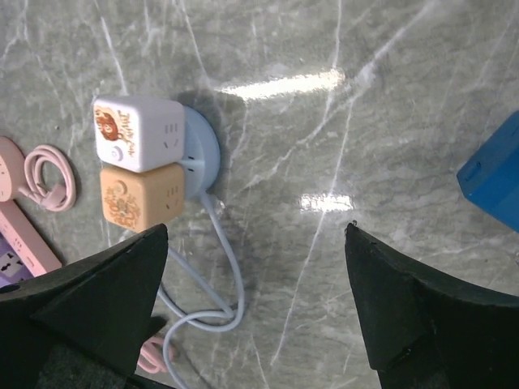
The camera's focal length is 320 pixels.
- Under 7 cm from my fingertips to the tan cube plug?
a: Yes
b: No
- b
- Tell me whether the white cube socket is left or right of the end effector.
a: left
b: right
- a
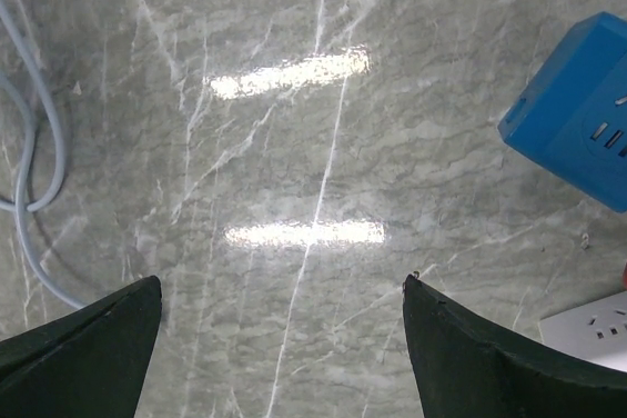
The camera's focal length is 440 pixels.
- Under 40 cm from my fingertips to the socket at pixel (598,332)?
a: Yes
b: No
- a
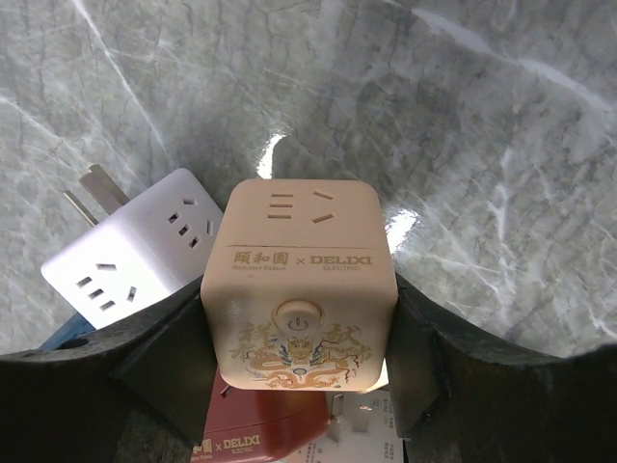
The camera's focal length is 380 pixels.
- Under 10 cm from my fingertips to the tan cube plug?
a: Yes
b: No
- a
